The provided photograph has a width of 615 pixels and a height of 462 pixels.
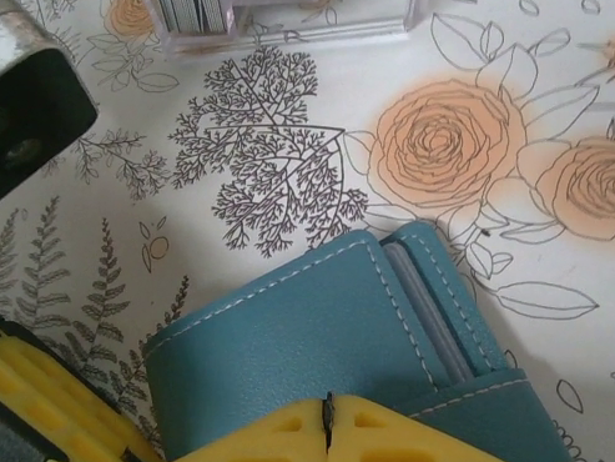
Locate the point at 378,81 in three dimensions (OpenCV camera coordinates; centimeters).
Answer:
(2.1, -4.5, 14.6)

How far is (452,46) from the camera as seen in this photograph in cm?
14.1

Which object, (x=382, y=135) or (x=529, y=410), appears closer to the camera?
(x=529, y=410)

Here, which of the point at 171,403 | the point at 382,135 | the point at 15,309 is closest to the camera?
the point at 171,403

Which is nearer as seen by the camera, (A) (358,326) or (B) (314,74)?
(A) (358,326)

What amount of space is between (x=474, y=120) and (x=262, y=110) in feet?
0.220

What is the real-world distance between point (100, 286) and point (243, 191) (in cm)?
5.7

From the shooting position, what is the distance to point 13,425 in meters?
0.081

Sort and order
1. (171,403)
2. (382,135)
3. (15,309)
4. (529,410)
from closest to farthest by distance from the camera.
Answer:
(529,410) < (171,403) < (382,135) < (15,309)

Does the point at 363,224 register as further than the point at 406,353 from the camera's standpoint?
Yes

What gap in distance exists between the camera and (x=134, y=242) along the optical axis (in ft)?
0.523

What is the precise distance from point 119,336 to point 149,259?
2.5cm

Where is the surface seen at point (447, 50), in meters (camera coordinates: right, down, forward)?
(0.041, -0.052, 0.141)

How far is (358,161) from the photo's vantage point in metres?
0.139

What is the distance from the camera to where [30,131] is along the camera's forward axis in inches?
4.41

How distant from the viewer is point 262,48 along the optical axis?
170 millimetres

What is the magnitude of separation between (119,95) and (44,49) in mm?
98

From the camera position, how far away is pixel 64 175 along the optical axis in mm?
185

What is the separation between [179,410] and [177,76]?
0.396 ft

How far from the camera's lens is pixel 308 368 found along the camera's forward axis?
10.6 centimetres

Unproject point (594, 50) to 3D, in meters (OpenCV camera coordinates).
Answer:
(0.075, -0.047, 0.124)

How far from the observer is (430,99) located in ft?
0.450

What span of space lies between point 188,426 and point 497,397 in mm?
68
